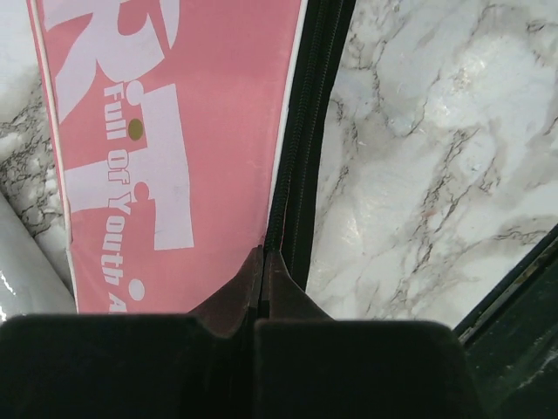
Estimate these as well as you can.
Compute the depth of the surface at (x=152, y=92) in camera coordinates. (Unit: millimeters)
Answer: Close to 174 millimeters.
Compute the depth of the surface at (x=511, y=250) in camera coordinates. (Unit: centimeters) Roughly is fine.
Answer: About 29 centimeters.
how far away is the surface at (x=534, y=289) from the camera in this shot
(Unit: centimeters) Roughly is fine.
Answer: It's about 30 centimeters away.
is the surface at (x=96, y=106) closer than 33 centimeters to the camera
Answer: Yep
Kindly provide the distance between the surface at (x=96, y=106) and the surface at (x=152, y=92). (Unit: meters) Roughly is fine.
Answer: Looks like 0.04 meters.
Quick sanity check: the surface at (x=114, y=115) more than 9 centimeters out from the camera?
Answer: Yep
